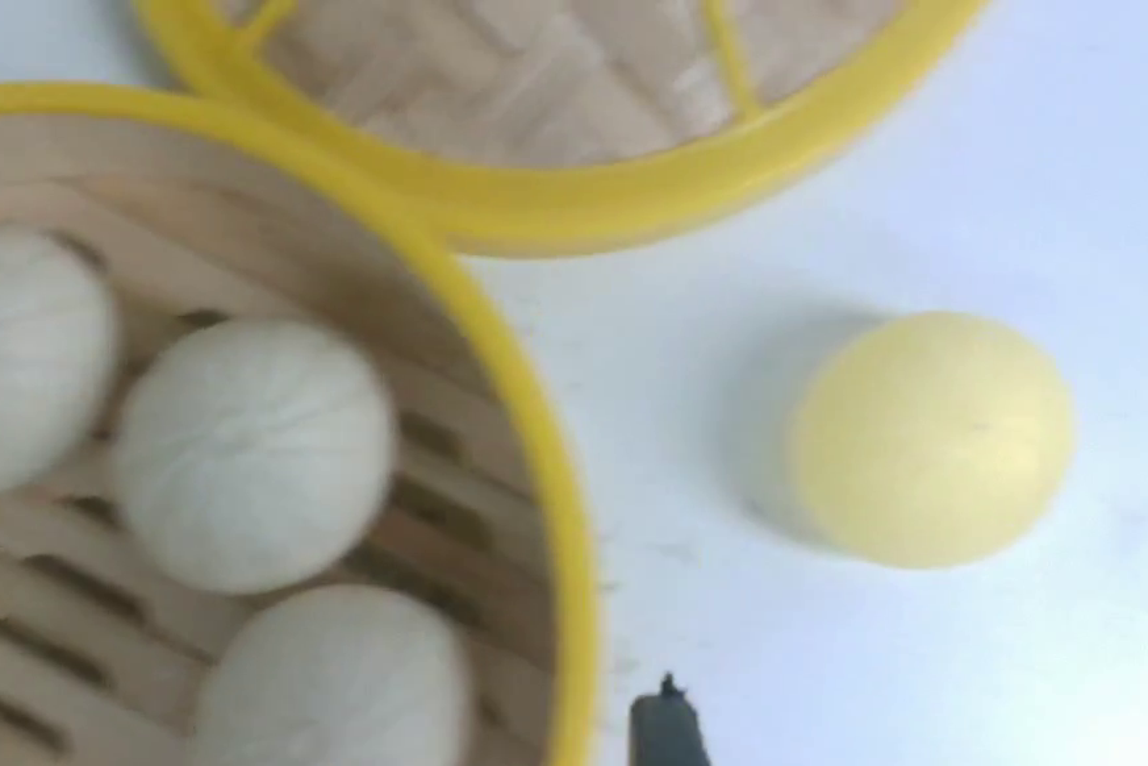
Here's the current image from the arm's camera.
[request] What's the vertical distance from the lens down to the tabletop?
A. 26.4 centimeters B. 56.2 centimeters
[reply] A.
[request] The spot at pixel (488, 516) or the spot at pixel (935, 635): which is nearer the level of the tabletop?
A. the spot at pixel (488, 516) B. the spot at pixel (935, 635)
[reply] B.
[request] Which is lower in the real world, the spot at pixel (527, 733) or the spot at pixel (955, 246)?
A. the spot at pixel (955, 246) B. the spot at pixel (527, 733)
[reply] A.
